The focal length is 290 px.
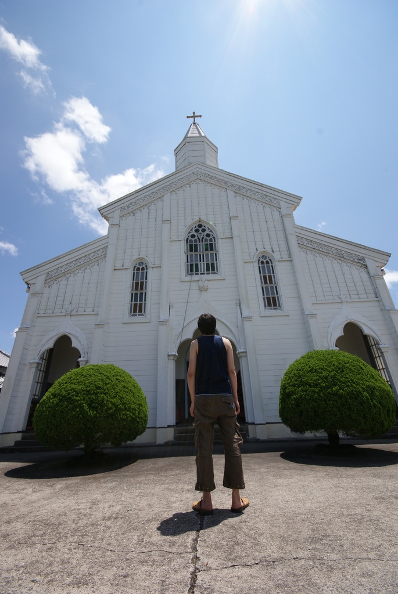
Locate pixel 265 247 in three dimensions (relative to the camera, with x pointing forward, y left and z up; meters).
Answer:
(13.19, -2.96, 2.22)

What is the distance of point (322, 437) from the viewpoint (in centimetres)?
991

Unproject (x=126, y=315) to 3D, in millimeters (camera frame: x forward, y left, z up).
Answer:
(12125, 2964, -753)

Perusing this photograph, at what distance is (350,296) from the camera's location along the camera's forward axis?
12062 millimetres

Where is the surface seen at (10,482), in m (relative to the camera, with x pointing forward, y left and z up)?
(5.21, 3.33, -3.28)

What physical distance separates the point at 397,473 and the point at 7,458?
31.2 ft

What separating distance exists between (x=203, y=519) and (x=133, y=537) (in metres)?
0.67

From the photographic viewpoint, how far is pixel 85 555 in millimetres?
2240

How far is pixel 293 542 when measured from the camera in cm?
227

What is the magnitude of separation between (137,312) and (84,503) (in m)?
8.96

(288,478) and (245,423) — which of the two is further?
(245,423)

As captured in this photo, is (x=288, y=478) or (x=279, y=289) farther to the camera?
(x=279, y=289)

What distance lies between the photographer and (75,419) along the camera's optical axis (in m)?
6.25

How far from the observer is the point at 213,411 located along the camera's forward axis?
3.05 meters

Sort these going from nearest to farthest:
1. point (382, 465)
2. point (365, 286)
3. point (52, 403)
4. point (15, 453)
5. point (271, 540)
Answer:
point (271, 540) → point (382, 465) → point (52, 403) → point (15, 453) → point (365, 286)

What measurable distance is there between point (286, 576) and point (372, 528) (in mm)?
1182

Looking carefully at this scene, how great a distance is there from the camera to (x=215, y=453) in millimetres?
7309

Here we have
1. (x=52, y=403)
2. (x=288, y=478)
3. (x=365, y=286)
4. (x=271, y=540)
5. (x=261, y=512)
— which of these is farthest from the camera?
(x=365, y=286)

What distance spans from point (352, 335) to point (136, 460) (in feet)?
36.2

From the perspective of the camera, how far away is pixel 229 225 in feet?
44.8

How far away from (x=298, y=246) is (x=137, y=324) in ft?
25.7

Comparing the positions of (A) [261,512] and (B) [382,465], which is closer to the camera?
(A) [261,512]

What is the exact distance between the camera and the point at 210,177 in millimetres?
14875
